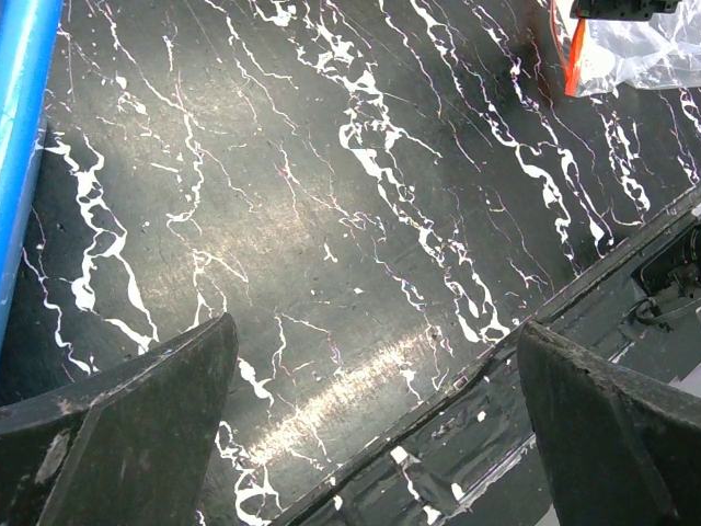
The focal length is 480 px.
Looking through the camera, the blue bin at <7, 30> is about 19cm away.
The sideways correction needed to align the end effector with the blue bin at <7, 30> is 15cm to the left.
